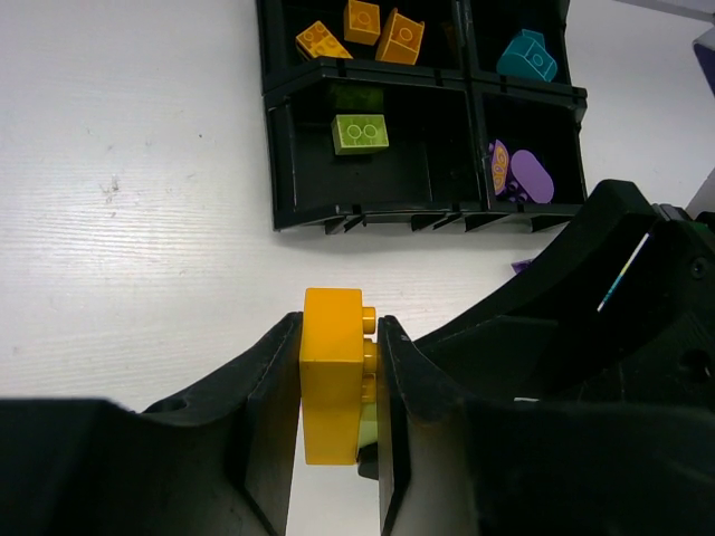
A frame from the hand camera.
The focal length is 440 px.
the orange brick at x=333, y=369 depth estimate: 0.127 m
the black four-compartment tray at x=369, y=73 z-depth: 0.353 m
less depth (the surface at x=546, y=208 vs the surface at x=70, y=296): the surface at x=70, y=296
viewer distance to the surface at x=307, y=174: 0.406 m
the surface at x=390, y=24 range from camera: 0.415 m
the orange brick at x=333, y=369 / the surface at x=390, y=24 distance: 0.395 m
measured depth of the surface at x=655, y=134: 0.574 m
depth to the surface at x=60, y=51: 0.353 m
